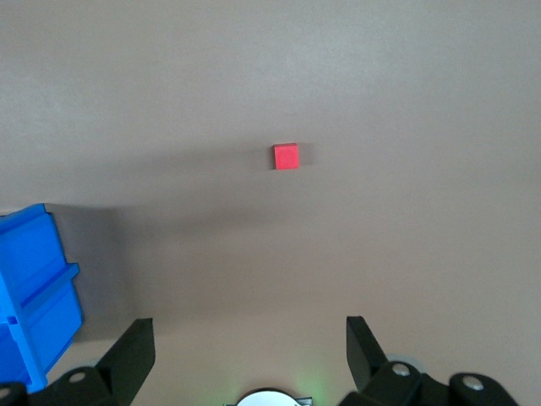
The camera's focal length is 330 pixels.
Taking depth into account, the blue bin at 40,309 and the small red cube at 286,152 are 17 inches apart.
